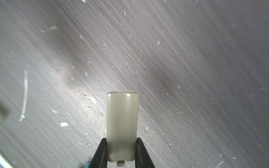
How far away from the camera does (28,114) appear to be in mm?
157

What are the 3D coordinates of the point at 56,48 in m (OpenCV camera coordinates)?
(-0.115, -0.049, 0.148)

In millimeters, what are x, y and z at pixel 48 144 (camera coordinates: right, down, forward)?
(-142, 93, 166)

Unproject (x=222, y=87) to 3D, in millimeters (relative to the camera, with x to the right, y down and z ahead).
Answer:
(127, 5, 179)

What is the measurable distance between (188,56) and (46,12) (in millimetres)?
213

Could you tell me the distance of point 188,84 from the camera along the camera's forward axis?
0.17 m

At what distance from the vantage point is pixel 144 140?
179mm

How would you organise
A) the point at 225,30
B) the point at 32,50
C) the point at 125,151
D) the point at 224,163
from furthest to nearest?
the point at 224,163 → the point at 225,30 → the point at 32,50 → the point at 125,151

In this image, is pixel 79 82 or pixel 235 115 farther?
pixel 235 115

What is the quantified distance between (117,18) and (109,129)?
13.9cm

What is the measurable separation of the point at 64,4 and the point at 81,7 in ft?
0.08

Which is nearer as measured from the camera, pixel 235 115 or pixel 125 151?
pixel 125 151

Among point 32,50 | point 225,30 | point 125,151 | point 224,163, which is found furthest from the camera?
point 224,163

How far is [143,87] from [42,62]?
157 millimetres

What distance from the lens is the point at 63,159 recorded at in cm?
17.2

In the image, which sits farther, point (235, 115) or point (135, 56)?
point (235, 115)

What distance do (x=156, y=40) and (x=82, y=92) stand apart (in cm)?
13.1

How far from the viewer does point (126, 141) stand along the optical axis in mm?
77

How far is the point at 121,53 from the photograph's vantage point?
0.16m

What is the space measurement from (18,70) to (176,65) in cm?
23.9

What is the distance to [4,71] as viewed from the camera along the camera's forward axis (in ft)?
0.47

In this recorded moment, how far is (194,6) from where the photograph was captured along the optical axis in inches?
6.25

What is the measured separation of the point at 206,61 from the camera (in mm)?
171
